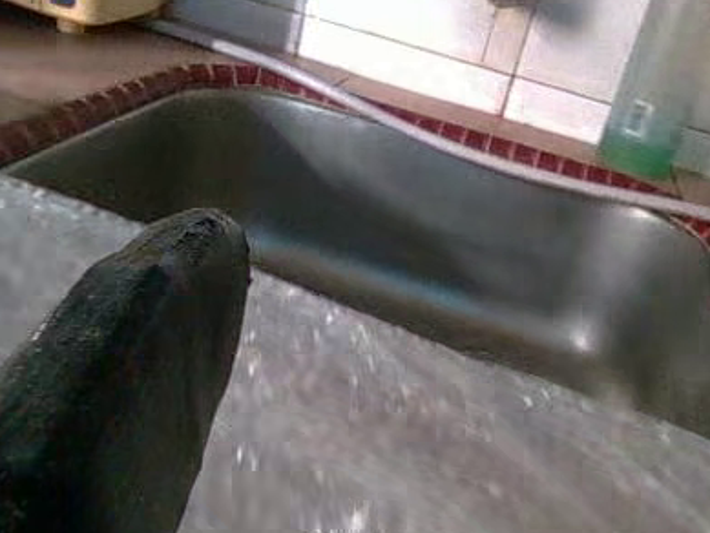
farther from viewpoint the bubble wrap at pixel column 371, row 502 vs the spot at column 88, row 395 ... bubble wrap at pixel column 371, row 502
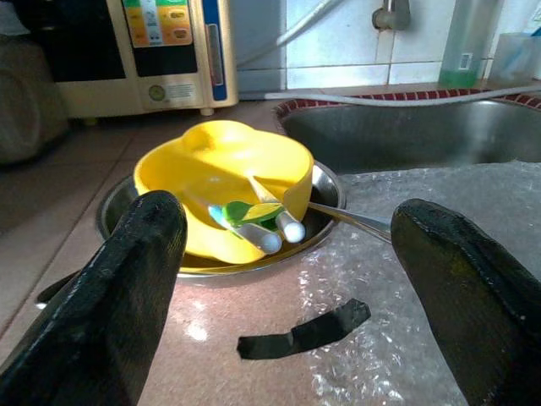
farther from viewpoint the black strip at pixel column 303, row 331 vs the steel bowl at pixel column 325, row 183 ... steel bowl
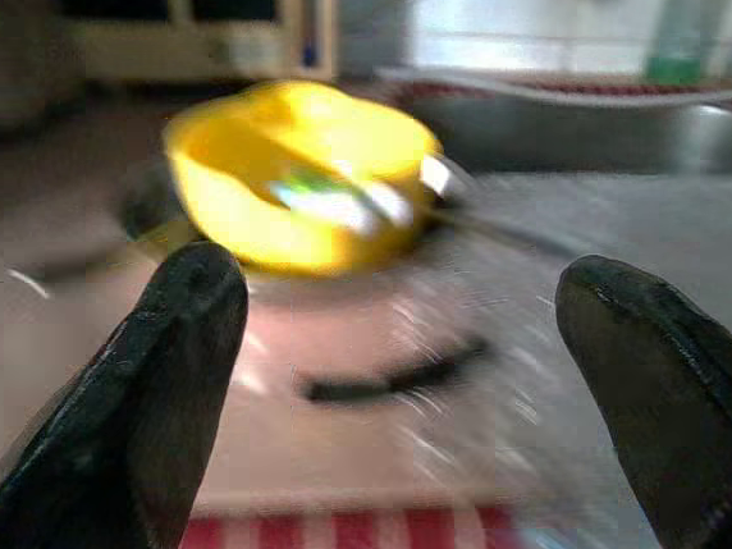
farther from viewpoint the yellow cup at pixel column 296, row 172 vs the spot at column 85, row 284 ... yellow cup at pixel column 296, row 172
